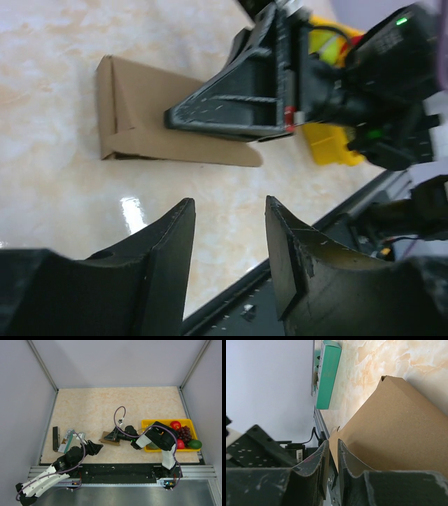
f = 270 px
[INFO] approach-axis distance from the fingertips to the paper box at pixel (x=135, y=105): 7.7 centimeters
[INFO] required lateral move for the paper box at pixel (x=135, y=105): left
